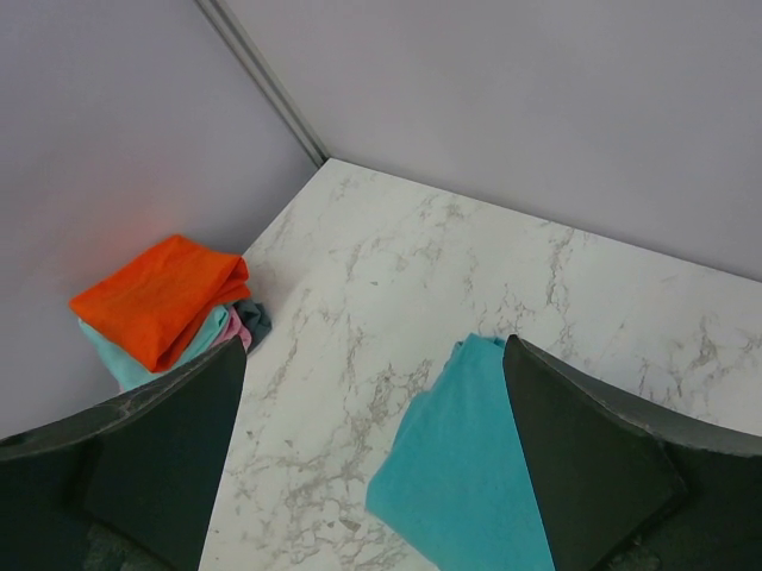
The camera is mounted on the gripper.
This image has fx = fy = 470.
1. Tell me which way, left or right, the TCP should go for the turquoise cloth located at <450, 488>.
right
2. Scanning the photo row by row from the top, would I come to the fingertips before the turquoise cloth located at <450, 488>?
yes
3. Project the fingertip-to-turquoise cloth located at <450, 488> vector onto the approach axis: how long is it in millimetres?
46 millimetres
